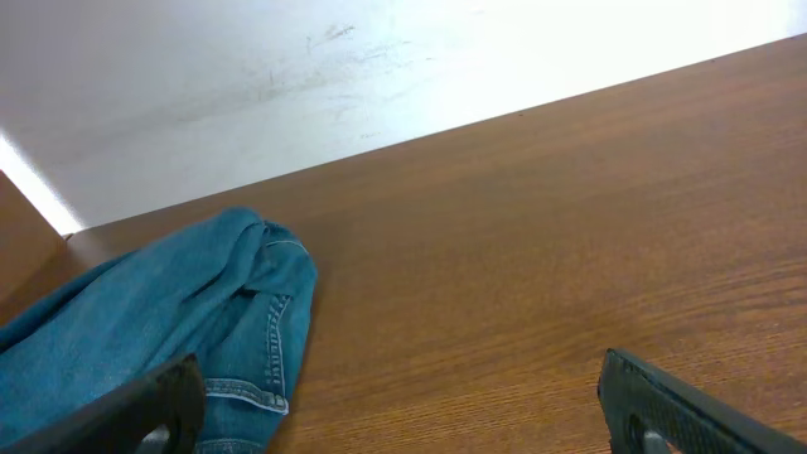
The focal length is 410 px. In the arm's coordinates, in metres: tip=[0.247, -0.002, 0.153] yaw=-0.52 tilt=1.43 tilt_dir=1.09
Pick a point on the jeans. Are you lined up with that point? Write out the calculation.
Jeans: at (150, 314)
Where the gripper would land, going straight down: below the image
Gap right in the image ≈ -0.202 m
Gap up in the image ≈ 0.137 m
Image right, in the arm's axes = (cos(yaw), sin(yaw)) = (cos(-0.52), sin(-0.52)) = (0.868, -0.497)
Image up, in the arm's axes = (-sin(yaw), cos(yaw)) = (0.497, 0.868)
Move = gap right × image right + gap up × image up = -0.202 × (0.868, -0.497) + 0.137 × (0.497, 0.868) = (-0.107, 0.219) m
New position = tip + move = (0.247, -0.002) + (-0.107, 0.219) = (0.140, 0.217) m
Distance to move = √((-0.107)² + 0.219²) = 0.244 m
Lined up (within 0.02 m)? 0.244 ≥ 0.02, so no
